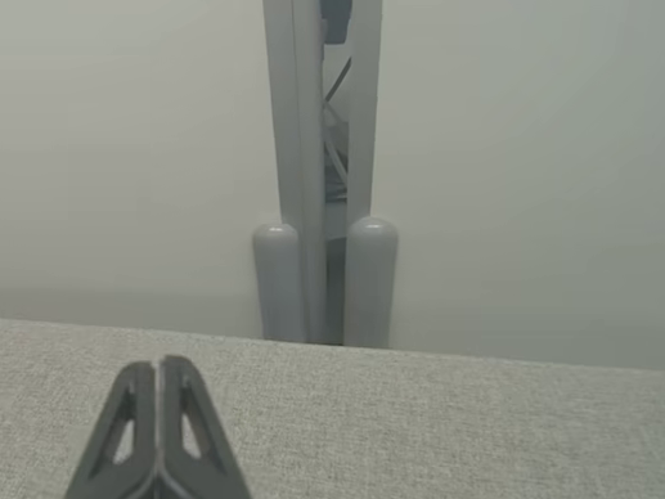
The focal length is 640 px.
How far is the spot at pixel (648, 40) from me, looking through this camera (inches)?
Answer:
approx. 17.0 in
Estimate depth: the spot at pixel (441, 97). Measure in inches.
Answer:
approx. 17.6 in
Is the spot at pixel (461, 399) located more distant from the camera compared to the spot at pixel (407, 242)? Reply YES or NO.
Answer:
NO
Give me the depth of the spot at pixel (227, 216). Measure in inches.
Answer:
approx. 19.7 in
